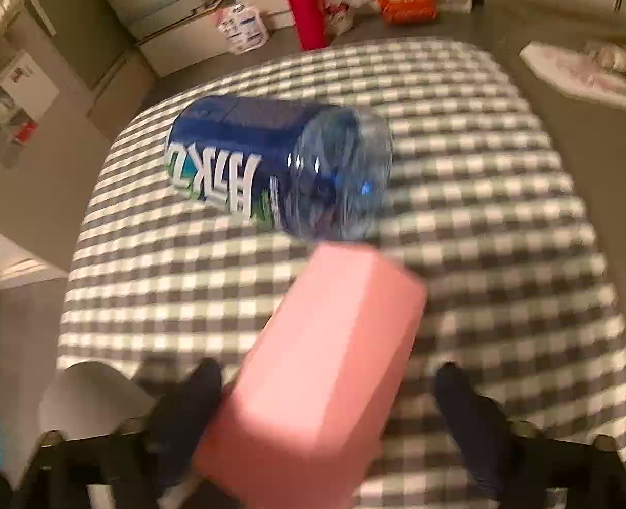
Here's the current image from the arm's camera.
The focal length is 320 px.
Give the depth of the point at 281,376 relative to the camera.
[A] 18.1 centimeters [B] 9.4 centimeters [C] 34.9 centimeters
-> [B]
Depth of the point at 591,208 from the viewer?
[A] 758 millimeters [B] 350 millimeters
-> [B]
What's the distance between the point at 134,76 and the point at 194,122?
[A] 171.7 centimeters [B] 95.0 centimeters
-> [A]
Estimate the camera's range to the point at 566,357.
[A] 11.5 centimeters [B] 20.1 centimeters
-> [A]
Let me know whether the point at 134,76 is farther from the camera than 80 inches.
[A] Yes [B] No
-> [B]
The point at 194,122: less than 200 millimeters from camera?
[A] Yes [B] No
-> [A]
